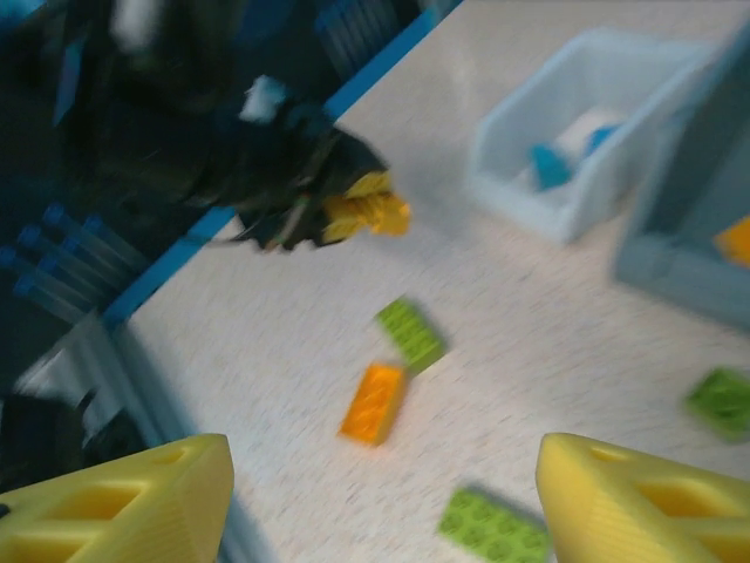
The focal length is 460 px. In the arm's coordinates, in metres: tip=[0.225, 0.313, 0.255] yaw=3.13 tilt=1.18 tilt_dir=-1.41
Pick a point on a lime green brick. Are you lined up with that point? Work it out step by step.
Lime green brick: pixel (420, 346)
Where the gripper would land if it went straight down: below the picture
Gap right in the picture: about -0.056 m
Gap up in the picture: about 0.165 m
Picture right, in the arm's axes = (cos(yaw), sin(yaw)) = (cos(3.13), sin(3.13)) = (-1.000, 0.012)
Picture up, in the arm's axes = (-sin(yaw), cos(yaw)) = (-0.012, -1.000)
Move = gap right * picture right + gap up * picture up = -0.056 * (-1.000, 0.012) + 0.165 * (-0.012, -1.000) = (0.054, -0.166) m
Target = tip + move = (0.225, 0.313) + (0.054, -0.166) = (0.279, 0.147) m
Distance to move = sqrt(0.054^2 + (-0.166)^2) = 0.175 m
Lined up (within 0.02 m)? 0.175 >= 0.02, so no
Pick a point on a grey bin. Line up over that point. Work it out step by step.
Grey bin: pixel (696, 196)
Where the gripper would land if it went straight down: below the picture
Gap right in the picture: about 0.176 m
Gap up in the picture: about 0.246 m
Picture right, in the arm's axes = (cos(yaw), sin(yaw)) = (cos(3.13), sin(3.13)) = (-1.000, 0.012)
Picture up, in the arm's axes = (-sin(yaw), cos(yaw)) = (-0.012, -1.000)
Move = gap right * picture right + gap up * picture up = 0.176 * (-1.000, 0.012) + 0.246 * (-0.012, -1.000) = (-0.179, -0.244) m
Target = tip + move = (0.225, 0.313) + (-0.179, -0.244) = (0.046, 0.069) m
Distance to move = sqrt((-0.179)^2 + (-0.244)^2) = 0.303 m
Lined up already (within 0.02 m)? 0.303 >= 0.02, so no
